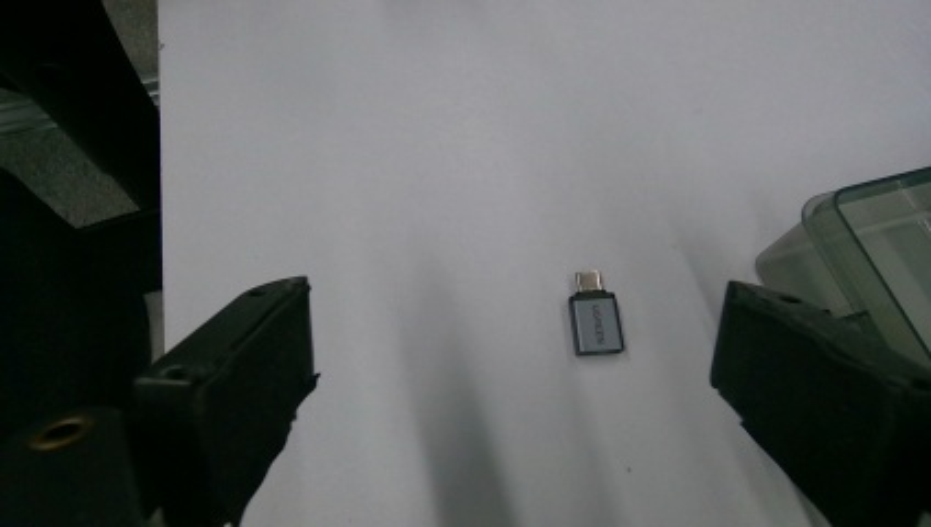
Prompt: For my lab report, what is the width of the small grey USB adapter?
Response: 1.4 cm

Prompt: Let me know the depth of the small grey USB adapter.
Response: 14.7 cm

